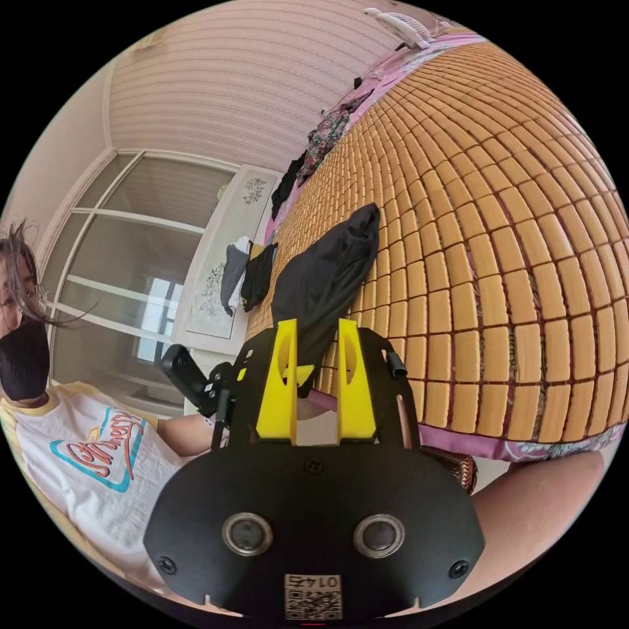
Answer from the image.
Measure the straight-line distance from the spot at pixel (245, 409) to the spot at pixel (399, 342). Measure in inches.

about 5.9 in

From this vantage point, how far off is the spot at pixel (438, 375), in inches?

about 4.9 in

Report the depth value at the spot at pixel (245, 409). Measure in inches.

about 2.5 in

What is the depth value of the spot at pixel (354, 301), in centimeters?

about 24.5 cm

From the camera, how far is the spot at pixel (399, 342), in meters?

about 0.167 m

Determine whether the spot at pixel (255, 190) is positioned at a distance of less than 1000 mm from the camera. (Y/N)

N

